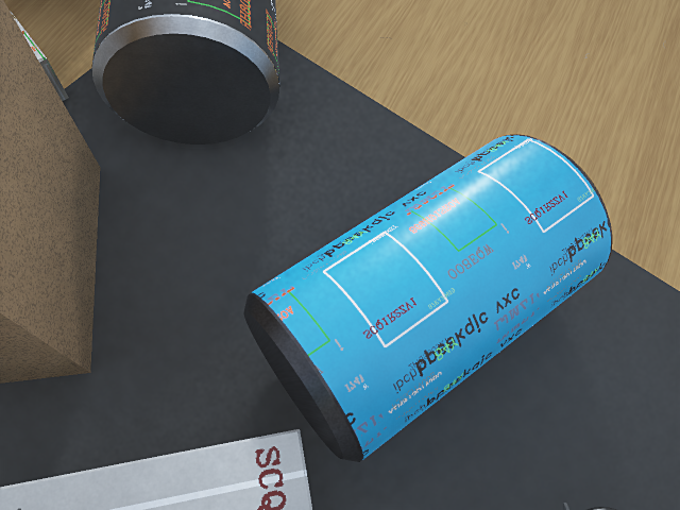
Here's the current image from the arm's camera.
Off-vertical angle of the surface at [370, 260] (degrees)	69 deg
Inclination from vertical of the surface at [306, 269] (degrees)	43 deg
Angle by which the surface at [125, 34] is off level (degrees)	52 deg
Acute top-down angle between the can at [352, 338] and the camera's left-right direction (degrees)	36 deg
